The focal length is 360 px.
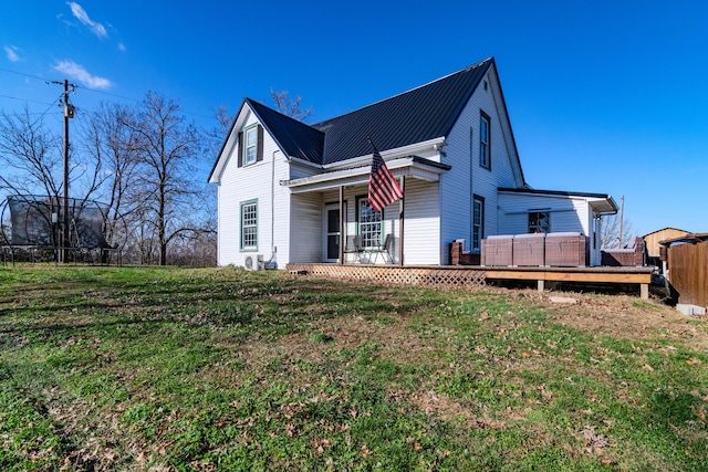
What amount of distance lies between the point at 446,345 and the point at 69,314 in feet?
18.9

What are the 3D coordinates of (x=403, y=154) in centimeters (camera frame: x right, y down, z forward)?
(163, -271, 1207)

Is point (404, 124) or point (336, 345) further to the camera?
point (404, 124)

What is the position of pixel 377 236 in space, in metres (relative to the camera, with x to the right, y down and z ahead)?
(0.81, 0.00, 12.43)

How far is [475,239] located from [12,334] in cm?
1197

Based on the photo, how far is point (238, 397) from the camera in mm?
2979

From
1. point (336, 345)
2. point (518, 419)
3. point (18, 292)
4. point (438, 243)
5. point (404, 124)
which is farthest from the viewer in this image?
point (404, 124)

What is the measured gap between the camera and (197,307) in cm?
618

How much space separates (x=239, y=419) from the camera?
2.66 meters

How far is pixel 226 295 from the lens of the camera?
7367 millimetres

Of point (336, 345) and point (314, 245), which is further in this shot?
point (314, 245)

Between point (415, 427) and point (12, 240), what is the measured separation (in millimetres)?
17370

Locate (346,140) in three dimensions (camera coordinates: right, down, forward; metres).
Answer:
(-0.29, -3.84, 14.73)

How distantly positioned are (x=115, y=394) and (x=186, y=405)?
2.43ft

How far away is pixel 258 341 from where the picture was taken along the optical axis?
444cm

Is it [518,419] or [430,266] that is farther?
[430,266]

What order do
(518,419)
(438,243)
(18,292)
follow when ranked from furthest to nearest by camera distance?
(438,243), (18,292), (518,419)

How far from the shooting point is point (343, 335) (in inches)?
182

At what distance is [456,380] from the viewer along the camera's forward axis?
328 centimetres

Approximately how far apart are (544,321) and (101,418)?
5.35 meters

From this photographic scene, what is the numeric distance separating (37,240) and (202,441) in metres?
16.5

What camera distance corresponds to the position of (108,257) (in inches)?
642

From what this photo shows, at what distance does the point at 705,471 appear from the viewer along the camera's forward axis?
2.15 meters
